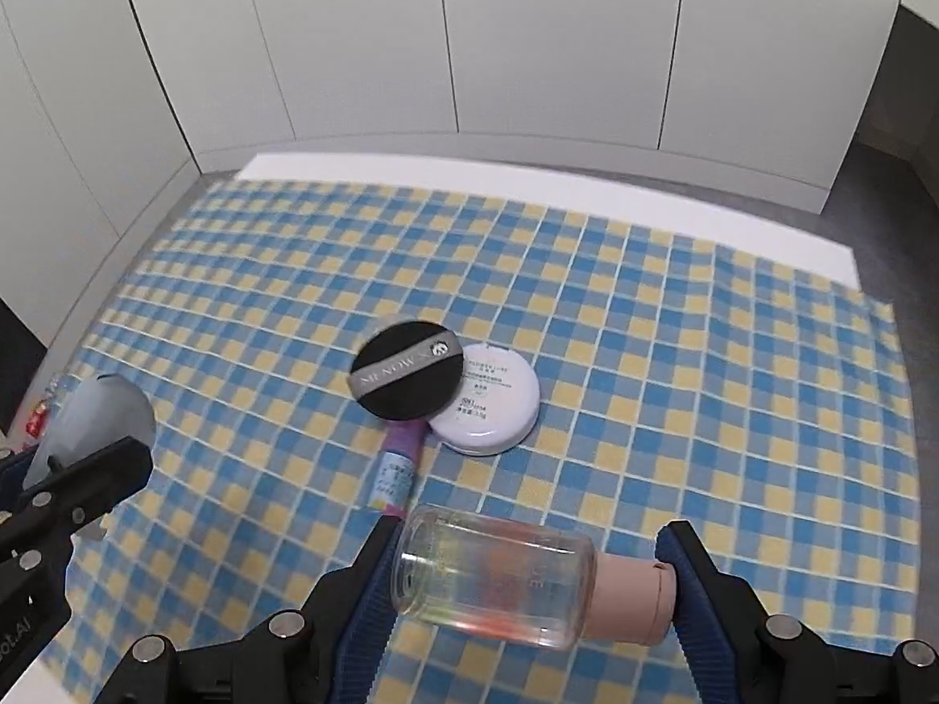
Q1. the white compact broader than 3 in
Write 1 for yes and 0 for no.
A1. 0

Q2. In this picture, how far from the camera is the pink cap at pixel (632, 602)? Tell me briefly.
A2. Looks like 3.8 in.

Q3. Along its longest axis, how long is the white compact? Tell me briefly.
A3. About 2.2 in, I think.

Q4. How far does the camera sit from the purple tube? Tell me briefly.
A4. It's 8.8 in away.

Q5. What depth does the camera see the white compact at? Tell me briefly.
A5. Roughly 9.0 in from the viewpoint.

